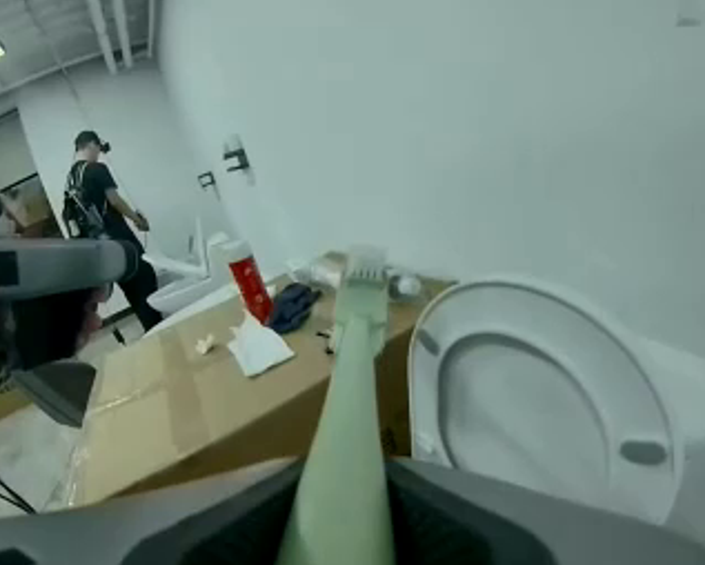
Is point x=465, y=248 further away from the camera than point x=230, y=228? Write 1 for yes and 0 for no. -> 0
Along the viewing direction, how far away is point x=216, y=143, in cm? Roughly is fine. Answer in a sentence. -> The camera depth at point x=216, y=143 is 190 cm.
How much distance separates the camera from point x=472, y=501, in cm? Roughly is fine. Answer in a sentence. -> From where the picture was taken, point x=472, y=501 is about 7 cm away.
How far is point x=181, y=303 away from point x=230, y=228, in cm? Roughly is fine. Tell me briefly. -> Straight-line distance, point x=181, y=303 to point x=230, y=228: 75 cm.
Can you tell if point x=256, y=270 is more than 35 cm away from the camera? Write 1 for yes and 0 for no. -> 1
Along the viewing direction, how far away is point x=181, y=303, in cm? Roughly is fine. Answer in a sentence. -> Looking through the camera, point x=181, y=303 is about 223 cm away.
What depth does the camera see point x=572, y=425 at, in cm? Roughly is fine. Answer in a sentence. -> The distance between the lens and point x=572, y=425 is 28 cm.
